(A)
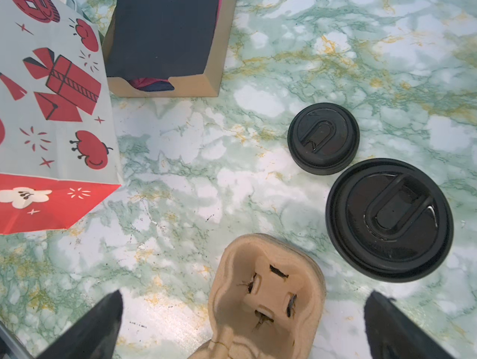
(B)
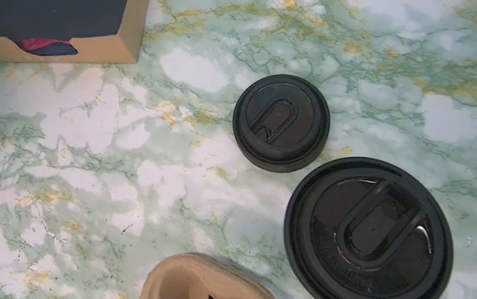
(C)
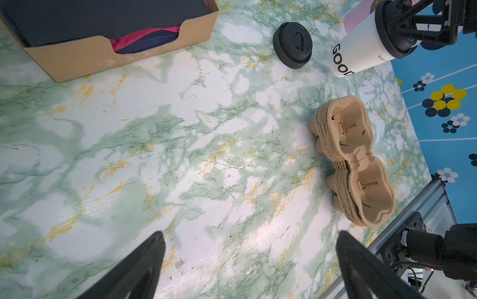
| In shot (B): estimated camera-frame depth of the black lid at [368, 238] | 9 inches |
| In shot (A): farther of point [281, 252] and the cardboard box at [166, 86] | The cardboard box at [166, 86] |
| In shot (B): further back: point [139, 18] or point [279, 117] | Point [139, 18] |
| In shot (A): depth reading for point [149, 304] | 14 inches |
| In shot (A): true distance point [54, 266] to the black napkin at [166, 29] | 15 inches |
